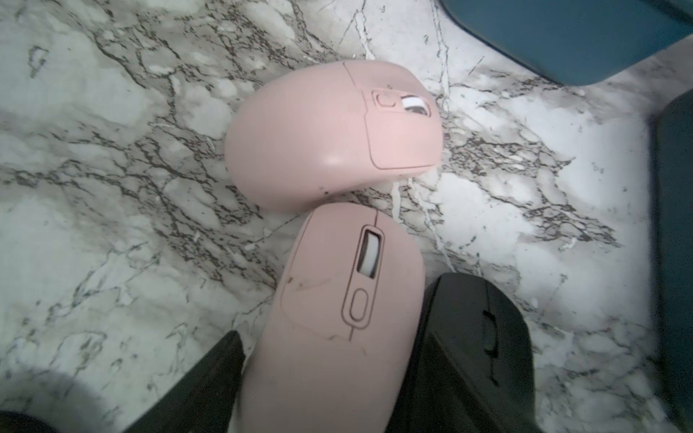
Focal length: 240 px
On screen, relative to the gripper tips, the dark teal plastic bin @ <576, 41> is higher.
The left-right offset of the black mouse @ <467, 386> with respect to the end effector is 36mm to the right.
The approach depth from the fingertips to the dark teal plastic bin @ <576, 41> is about 106mm.
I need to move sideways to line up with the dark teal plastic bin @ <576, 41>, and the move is 137mm to the right.
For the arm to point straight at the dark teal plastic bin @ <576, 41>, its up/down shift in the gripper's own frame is 108mm up.
